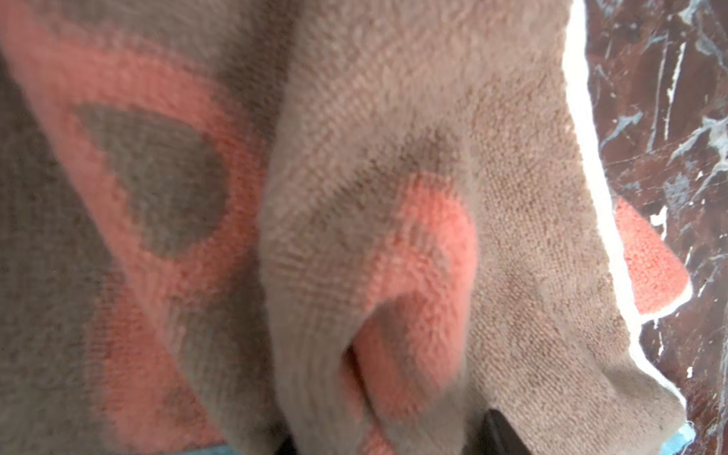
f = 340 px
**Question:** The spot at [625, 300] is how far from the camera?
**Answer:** 0.12 meters

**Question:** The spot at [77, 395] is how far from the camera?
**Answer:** 0.08 meters

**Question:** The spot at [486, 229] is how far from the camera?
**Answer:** 0.09 meters

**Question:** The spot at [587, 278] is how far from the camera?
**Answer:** 0.11 meters

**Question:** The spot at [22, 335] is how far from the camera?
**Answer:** 0.08 meters

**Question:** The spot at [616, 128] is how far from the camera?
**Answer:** 0.11 meters

